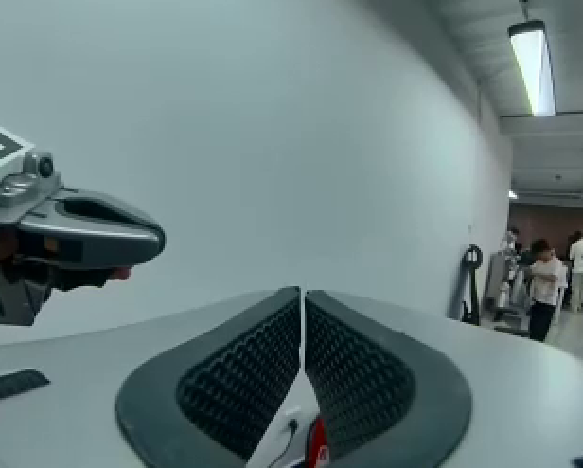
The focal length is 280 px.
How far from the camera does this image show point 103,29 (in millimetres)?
459

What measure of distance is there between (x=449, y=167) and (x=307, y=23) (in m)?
1.419

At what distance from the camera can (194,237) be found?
0.736m

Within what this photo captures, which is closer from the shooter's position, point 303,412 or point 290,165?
point 290,165

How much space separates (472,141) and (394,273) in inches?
57.32

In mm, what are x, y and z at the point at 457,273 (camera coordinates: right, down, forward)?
(1302, 370, 2150)

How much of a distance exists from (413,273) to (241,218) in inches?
46.01

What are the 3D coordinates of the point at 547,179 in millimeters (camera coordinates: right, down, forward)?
(4842, -724, 4245)

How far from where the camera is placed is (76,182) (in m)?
0.530

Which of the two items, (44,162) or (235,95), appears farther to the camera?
(235,95)

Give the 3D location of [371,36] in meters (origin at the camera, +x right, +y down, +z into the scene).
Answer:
(0.354, -0.834, 1.005)

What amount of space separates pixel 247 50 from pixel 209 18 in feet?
0.460

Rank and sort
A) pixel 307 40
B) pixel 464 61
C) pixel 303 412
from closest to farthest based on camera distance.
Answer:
pixel 307 40, pixel 303 412, pixel 464 61

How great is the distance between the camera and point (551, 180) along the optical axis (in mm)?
4248

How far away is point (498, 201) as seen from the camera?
293.4cm

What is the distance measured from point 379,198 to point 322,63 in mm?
633

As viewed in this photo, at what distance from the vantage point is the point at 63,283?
0.766 feet

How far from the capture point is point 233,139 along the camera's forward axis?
0.736m

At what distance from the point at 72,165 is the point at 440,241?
6.335ft

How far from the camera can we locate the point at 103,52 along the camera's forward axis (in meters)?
0.477

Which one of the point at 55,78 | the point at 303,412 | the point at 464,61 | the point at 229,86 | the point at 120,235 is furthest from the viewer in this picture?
the point at 464,61

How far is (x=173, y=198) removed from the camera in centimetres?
67.5

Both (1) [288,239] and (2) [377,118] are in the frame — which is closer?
(1) [288,239]
